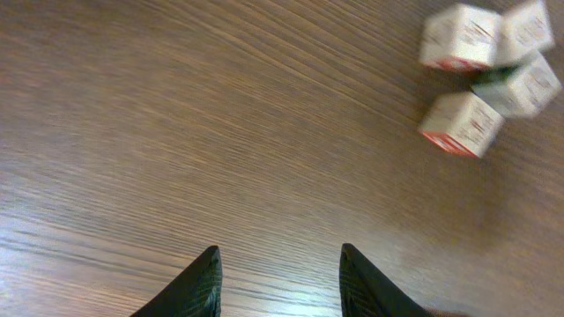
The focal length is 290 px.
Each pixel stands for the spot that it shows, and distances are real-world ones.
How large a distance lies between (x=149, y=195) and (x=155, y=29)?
10.2cm

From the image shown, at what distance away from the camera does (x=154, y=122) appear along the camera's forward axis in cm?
17.6

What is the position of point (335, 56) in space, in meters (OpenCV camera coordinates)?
(0.035, -0.068, 0.191)

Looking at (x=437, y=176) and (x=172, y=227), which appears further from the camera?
(x=437, y=176)

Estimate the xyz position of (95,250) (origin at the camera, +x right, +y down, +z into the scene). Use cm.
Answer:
(-12.0, 5.8, 18.1)

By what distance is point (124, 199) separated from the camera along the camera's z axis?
0.589 ft

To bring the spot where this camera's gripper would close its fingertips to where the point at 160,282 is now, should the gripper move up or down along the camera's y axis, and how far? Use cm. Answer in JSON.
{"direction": "down", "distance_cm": 4.9}

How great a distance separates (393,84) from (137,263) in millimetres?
212

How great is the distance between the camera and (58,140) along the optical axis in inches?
6.61

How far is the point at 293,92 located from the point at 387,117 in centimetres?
7.1

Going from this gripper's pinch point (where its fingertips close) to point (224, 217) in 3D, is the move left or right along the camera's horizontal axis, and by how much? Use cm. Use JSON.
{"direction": "left", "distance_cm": 3.8}

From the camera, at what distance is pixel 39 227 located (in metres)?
0.17

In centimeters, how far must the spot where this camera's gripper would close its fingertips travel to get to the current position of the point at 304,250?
11.8

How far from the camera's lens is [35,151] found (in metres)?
0.17

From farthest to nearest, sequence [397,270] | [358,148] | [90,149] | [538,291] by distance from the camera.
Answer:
[538,291] → [397,270] → [358,148] → [90,149]

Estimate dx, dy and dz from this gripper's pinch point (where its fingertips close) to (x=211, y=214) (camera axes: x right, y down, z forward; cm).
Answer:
(-4.6, 0.3, 9.6)

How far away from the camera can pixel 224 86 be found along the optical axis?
180 millimetres

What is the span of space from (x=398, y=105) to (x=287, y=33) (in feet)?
0.30

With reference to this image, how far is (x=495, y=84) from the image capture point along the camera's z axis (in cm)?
19.1

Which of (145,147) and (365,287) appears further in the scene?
(145,147)

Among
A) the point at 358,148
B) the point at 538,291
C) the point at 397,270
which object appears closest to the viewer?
the point at 358,148

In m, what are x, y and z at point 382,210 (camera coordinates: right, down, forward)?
(0.075, 0.038, 0.214)

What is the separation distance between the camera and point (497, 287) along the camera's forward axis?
0.810ft

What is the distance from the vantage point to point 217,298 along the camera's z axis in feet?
0.29

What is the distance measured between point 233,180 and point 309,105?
0.233 ft

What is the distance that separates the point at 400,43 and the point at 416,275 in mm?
179

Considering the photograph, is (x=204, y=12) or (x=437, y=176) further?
(x=437, y=176)
